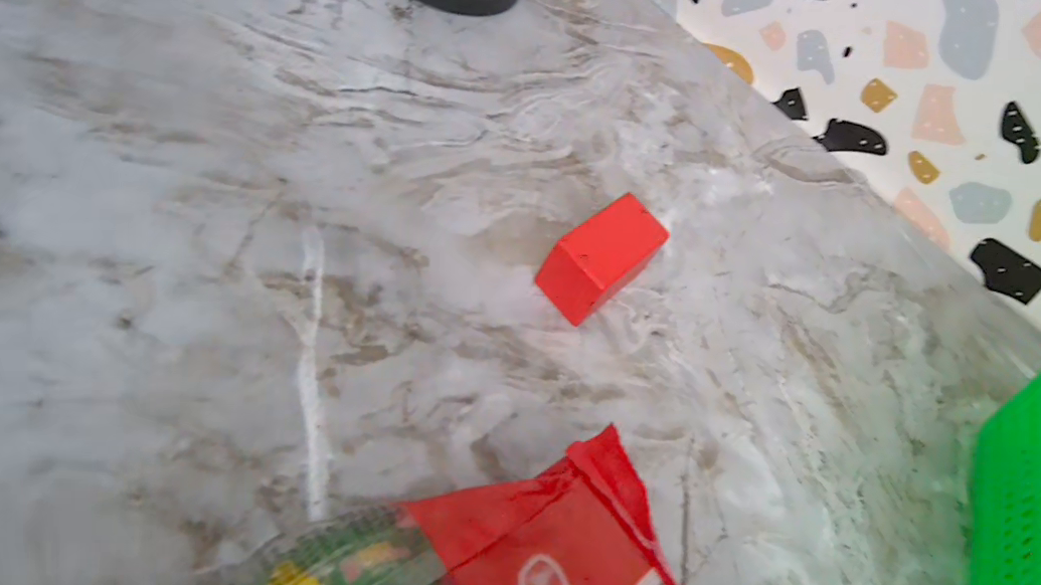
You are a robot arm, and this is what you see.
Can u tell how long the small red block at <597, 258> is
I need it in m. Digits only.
0.059
